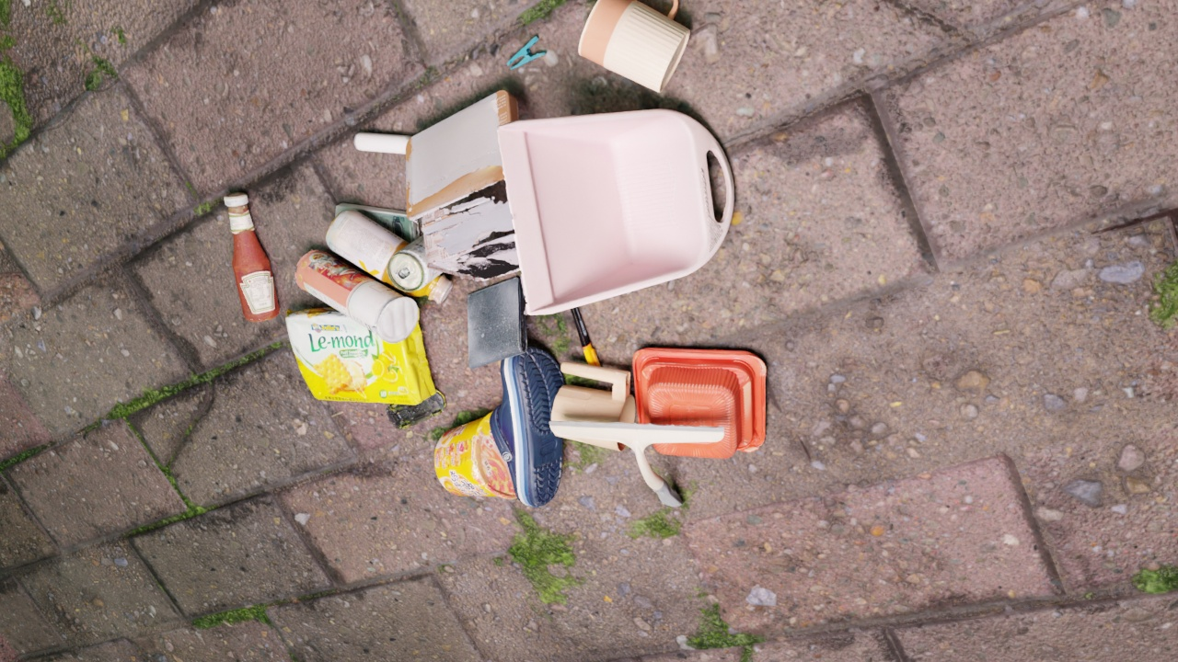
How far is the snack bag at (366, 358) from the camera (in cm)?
134.5
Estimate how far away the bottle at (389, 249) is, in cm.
122.4
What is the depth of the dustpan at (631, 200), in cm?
99.5
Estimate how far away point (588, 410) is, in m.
1.185
